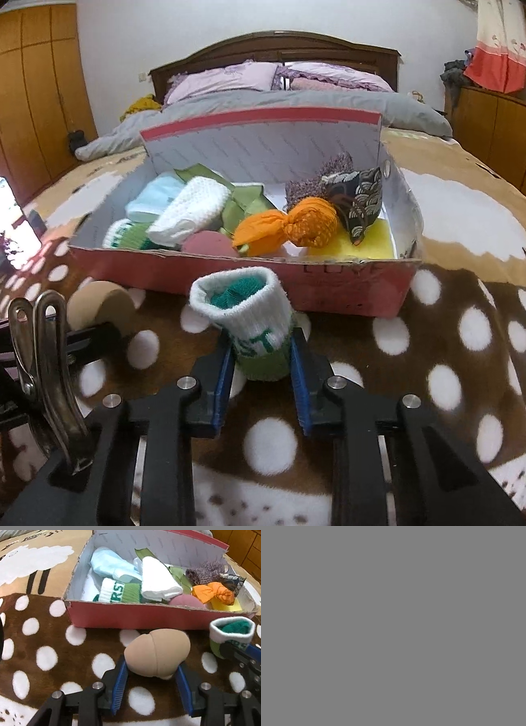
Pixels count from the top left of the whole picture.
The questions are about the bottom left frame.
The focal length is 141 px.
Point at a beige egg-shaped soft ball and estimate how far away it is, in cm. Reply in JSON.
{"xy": [157, 653], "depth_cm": 10.0}
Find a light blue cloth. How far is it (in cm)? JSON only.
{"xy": [109, 565], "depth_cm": 17.7}
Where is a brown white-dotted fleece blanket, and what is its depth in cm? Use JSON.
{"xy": [41, 640], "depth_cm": 12.6}
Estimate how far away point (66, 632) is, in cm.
14.5
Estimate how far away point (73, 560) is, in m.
0.24
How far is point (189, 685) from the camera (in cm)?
8.0
